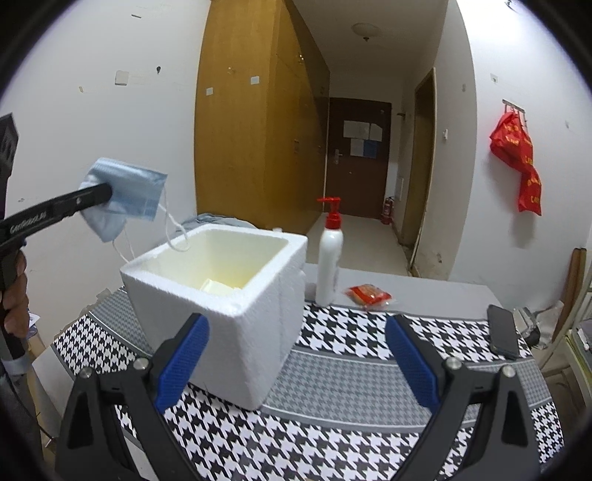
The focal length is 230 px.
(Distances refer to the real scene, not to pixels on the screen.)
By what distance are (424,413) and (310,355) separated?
0.188 m

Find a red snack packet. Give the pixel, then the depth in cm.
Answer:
(368, 296), 41.3 cm

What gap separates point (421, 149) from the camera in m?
2.146

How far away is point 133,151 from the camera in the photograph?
0.924 m

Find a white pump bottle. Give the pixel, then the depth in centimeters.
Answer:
[329, 266], 38.5 centimeters

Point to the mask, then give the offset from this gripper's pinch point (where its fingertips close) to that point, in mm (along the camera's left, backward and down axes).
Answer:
(122, 204), offset (164, -34, -81)

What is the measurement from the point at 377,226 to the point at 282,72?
269.1 centimetres

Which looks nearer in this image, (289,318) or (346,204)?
(289,318)

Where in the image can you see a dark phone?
[501, 331]

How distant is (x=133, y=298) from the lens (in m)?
0.202

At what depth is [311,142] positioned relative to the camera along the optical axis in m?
2.451

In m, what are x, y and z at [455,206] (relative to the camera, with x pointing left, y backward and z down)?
(-1.029, -1.185, -0.295)

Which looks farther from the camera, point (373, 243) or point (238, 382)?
point (373, 243)

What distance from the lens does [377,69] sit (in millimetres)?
2565

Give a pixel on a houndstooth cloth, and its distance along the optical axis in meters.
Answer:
[352,370], 0.283 meters

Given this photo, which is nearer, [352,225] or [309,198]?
[309,198]

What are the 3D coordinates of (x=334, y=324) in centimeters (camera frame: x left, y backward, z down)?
(-6.5, -37.5, 12.5)

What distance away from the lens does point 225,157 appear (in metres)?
1.406

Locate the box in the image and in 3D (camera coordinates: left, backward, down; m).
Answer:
[259, 318], at (0.031, -0.183, 0.056)

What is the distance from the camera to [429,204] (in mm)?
1727

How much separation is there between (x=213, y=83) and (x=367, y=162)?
284.9 centimetres

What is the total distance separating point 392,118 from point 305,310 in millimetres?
3758

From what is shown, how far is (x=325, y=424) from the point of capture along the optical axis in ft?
0.675
